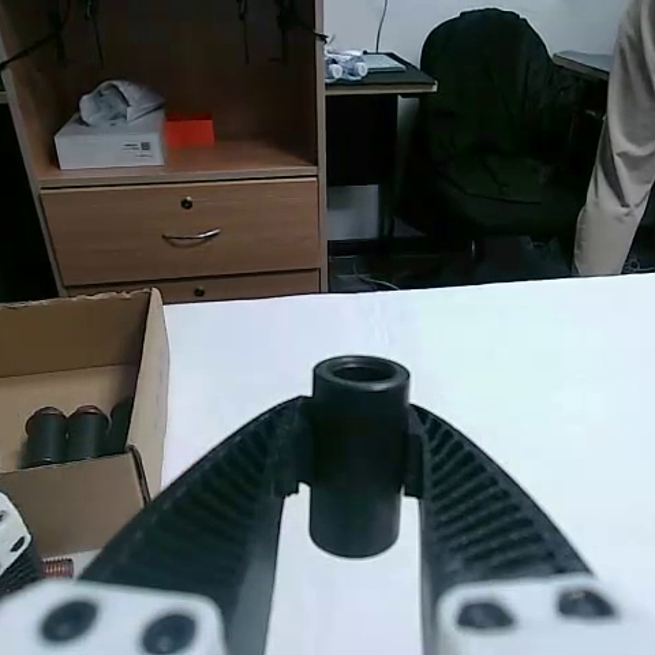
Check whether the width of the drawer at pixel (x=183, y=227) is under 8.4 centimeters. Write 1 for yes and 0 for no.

0

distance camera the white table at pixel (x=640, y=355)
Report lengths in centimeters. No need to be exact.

around 37 centimeters

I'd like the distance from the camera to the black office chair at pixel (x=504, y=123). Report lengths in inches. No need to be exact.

around 55 inches

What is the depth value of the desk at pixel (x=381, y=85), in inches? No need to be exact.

around 47 inches

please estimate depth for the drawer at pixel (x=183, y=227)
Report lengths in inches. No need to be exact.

around 38 inches

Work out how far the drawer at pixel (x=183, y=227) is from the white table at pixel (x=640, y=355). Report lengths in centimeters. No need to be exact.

around 76 centimeters

